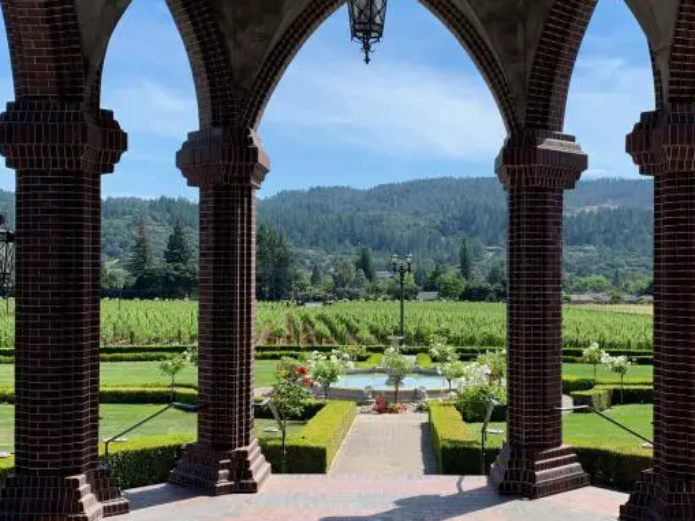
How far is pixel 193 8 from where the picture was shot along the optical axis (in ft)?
28.9

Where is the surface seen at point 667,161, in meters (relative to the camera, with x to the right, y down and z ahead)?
(2.76, -0.85, 6.72)

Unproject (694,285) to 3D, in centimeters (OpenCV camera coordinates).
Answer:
(300, 22, 670)

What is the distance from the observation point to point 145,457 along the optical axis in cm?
1084

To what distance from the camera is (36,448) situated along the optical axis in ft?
23.3

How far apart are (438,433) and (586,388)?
1024cm

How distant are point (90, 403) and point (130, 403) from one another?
1386 cm

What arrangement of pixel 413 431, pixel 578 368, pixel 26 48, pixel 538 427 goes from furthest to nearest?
pixel 578 368
pixel 413 431
pixel 538 427
pixel 26 48

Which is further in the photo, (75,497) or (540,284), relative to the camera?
(540,284)

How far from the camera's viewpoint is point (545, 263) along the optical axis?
8794mm

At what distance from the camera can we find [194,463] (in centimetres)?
906

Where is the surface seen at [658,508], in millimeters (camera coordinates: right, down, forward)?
(2742, 2184, 6818)

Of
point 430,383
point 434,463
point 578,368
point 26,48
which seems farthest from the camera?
point 578,368

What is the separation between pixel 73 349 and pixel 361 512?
3.14 m

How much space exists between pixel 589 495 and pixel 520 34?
516cm

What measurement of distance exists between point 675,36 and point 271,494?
6081 mm

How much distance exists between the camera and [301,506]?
801 centimetres

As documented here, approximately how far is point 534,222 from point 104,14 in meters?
4.89

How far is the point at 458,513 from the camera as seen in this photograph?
775 centimetres

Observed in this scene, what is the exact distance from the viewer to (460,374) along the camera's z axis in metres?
18.8

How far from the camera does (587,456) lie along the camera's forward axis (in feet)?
36.6

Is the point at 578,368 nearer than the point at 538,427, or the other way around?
the point at 538,427

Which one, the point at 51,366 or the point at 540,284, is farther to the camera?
the point at 540,284
